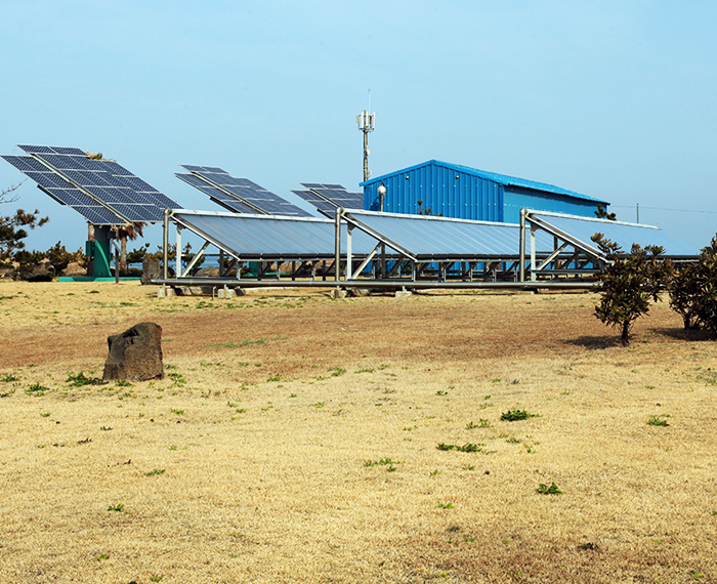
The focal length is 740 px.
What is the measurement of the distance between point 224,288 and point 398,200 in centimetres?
2285

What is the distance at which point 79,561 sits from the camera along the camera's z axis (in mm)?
4469

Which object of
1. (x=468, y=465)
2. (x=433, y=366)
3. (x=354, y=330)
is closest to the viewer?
(x=468, y=465)

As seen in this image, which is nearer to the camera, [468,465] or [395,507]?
[395,507]

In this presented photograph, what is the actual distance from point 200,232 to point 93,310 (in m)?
6.74

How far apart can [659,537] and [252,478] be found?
3.18m

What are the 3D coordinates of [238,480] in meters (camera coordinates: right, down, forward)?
(-1.01, 1.57, 6.18)

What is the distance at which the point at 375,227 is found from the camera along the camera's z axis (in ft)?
88.3

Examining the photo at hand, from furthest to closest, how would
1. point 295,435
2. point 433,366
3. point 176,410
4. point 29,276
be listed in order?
point 29,276
point 433,366
point 176,410
point 295,435

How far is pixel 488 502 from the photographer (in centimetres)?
549

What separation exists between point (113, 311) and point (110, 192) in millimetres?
21276

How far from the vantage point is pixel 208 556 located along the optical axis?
4.53m

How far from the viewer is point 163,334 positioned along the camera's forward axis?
16609 millimetres

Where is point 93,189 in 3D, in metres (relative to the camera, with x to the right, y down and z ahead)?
(-14.33, -5.57, 39.91)

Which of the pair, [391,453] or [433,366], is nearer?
[391,453]

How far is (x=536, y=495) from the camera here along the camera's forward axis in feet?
18.5

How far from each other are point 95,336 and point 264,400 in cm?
798

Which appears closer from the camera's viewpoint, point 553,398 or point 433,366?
point 553,398

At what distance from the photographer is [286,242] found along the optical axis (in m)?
29.2

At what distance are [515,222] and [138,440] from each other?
1473 inches

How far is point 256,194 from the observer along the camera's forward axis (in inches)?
2037

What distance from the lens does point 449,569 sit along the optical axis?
14.2 ft

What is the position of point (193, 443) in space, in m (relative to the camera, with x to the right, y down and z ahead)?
(-1.71, 1.56, 7.62)
